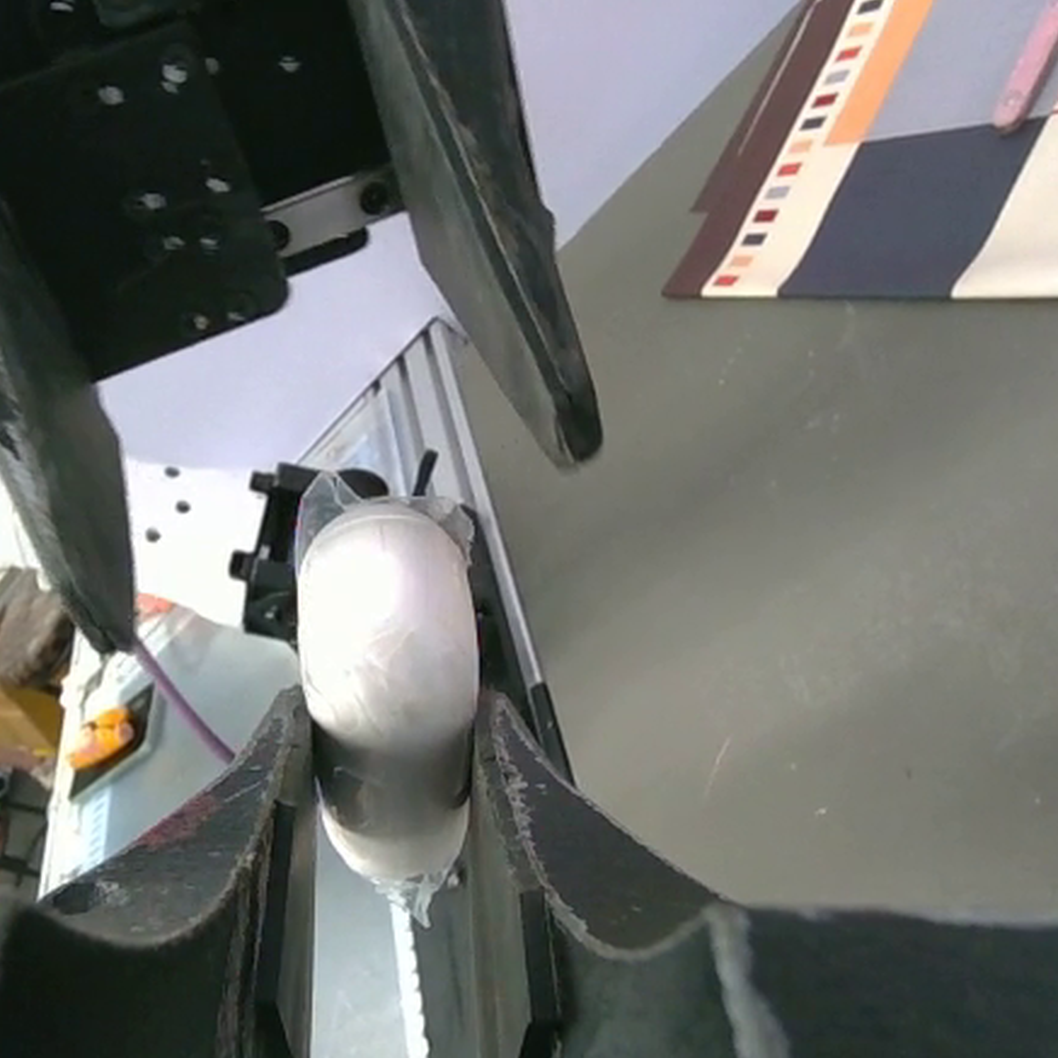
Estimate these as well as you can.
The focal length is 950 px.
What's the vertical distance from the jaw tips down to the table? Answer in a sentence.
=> The tips are 0.249m up.
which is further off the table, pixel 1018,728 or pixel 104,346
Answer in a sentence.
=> Pixel 104,346 is higher.
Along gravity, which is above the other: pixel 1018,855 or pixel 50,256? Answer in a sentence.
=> Pixel 50,256 is higher.
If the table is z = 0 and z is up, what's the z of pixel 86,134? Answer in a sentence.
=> Its height is 0.321m.
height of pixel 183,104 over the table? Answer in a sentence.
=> It's 0.312m up.
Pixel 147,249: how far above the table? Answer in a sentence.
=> Its height is 0.304m.
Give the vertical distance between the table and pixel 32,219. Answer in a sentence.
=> It's 0.322m up.
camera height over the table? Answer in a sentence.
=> It's 0.337m up.
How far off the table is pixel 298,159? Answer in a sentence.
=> It's 0.291m up.
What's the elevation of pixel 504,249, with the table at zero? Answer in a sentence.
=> Its height is 0.282m.
